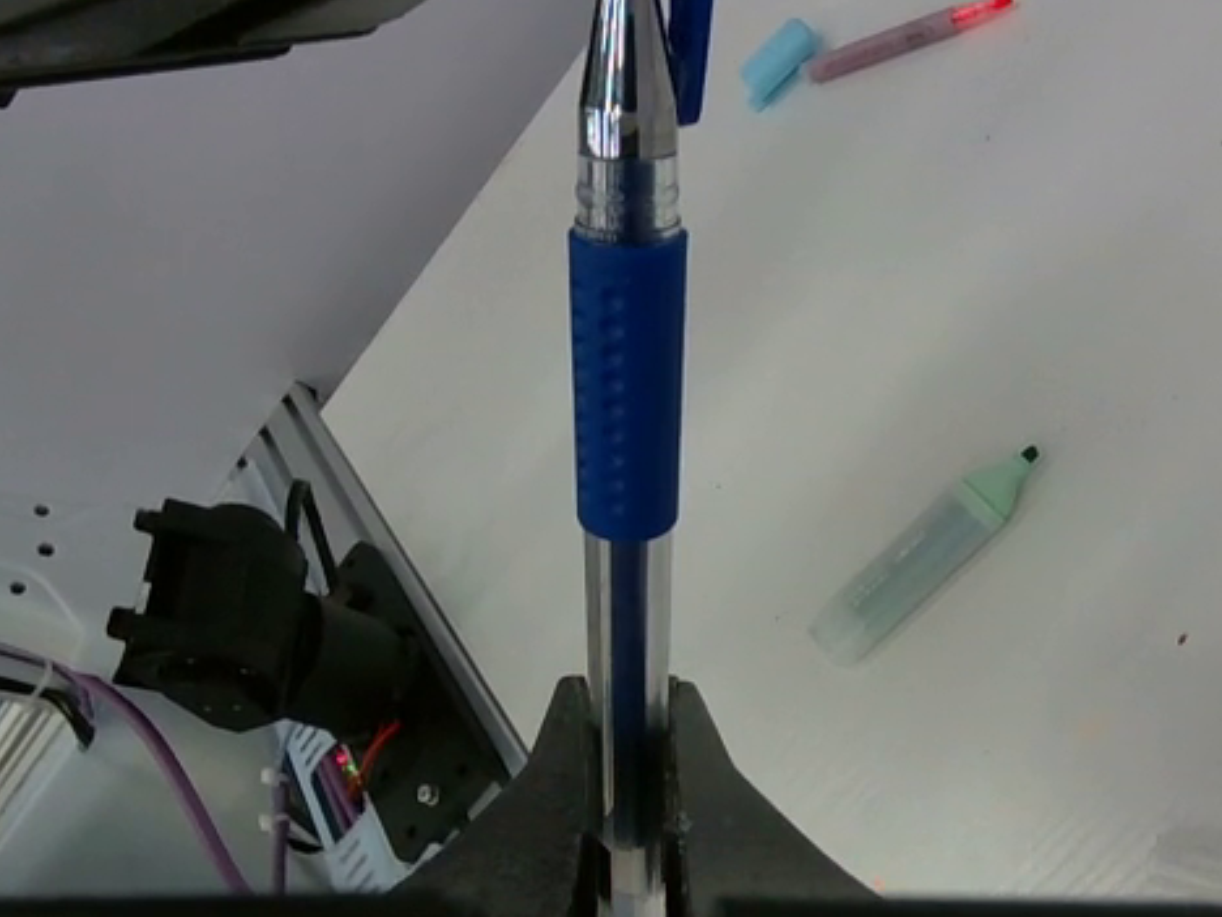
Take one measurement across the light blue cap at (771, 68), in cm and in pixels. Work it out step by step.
Real size ≈ 4.4 cm
Opposite edges: (747, 93), (813, 27)
Apparent size = √((813 − 747)² + (93 − 27)²) = 93 px
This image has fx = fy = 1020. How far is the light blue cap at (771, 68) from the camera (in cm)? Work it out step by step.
Distance from the camera = focal length × real size / apparent size = 1020 × 4.4 / 93 = 48.3 cm
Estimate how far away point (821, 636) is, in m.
0.379
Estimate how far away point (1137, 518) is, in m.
0.329
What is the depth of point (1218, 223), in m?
0.347
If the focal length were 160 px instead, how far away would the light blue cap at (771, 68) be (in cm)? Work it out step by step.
Distance from the camera = focal length × real size / apparent size = 160 × 4.4 / 93 = 7.6 cm
